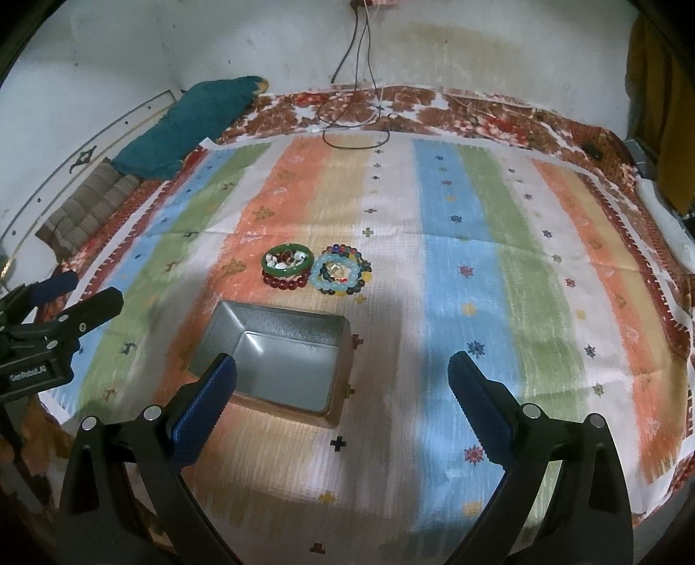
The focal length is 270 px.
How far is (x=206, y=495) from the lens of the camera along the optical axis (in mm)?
179

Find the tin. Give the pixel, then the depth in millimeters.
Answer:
(278, 361), 279 millimeters

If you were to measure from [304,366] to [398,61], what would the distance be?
102.2cm

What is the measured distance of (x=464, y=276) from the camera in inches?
13.17

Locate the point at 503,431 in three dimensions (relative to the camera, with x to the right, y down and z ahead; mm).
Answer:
(47, 44, 62)

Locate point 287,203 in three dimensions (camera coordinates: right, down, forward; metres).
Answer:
(-0.108, -0.148, 0.466)

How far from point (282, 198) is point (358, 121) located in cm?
42.4

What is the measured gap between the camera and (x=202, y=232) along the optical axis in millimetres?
437

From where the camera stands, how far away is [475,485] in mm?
179

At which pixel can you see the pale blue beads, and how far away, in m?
(338,272), 0.357 m

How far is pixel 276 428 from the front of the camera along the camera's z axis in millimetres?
235

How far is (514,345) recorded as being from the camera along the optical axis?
0.267 meters

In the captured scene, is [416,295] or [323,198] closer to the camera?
[416,295]

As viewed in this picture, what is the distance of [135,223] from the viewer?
51.1cm

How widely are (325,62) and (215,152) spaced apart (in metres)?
0.548

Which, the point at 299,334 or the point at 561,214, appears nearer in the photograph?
the point at 299,334

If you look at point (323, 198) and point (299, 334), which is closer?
point (299, 334)

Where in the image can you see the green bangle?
[288, 261]

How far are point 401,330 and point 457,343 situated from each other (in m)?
0.067

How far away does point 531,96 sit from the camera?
64.6 centimetres
